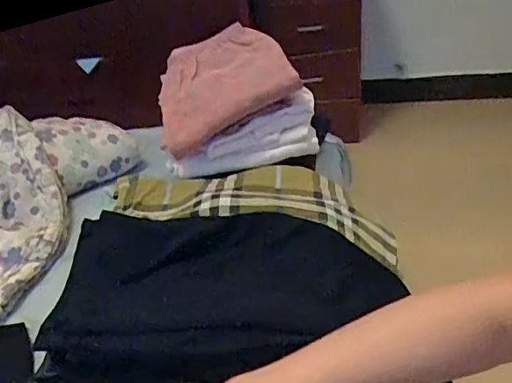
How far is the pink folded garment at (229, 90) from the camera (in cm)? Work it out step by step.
Endpoints: (161, 146), (294, 67)
Physical size ≈ 27.2 cm
Apparent size = √((294 - 161)² + (146 - 67)²) = 155 px
Focal length ≈ 500 px
Distance = focal length × physical size / apparent size = 500 × 27.2 / 155 = 87.7 cm
